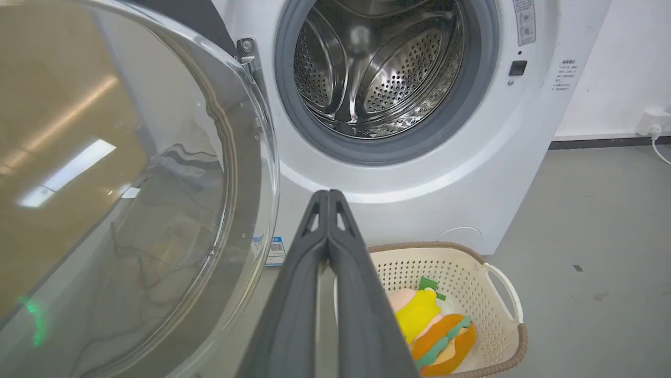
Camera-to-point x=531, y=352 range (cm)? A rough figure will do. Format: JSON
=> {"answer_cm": 48}
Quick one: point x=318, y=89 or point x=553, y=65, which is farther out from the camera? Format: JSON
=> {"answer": "point x=318, y=89"}
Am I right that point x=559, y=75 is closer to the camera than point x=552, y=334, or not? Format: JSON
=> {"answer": true}
